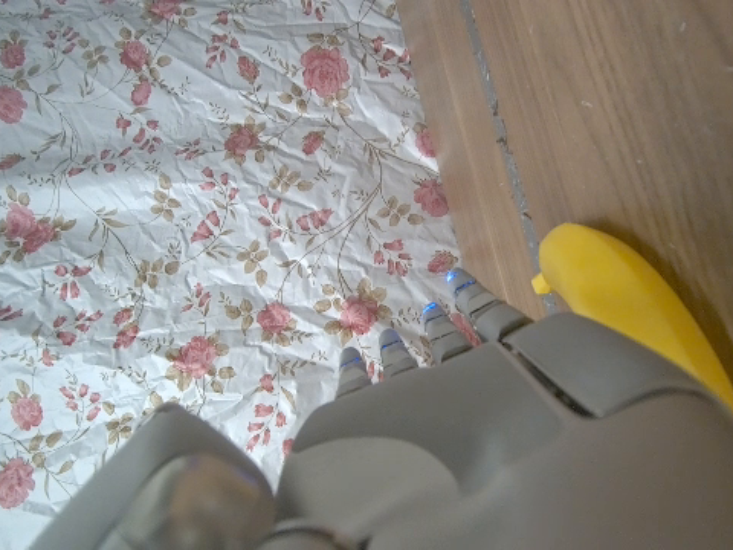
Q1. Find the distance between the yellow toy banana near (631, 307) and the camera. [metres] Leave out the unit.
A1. 0.13

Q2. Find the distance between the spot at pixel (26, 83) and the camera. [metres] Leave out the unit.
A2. 0.64

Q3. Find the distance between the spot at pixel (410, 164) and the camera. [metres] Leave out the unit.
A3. 0.56

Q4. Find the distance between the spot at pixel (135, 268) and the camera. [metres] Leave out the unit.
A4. 0.56

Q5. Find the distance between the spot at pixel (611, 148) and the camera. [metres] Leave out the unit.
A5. 0.16

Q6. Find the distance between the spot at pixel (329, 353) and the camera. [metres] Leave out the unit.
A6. 0.50

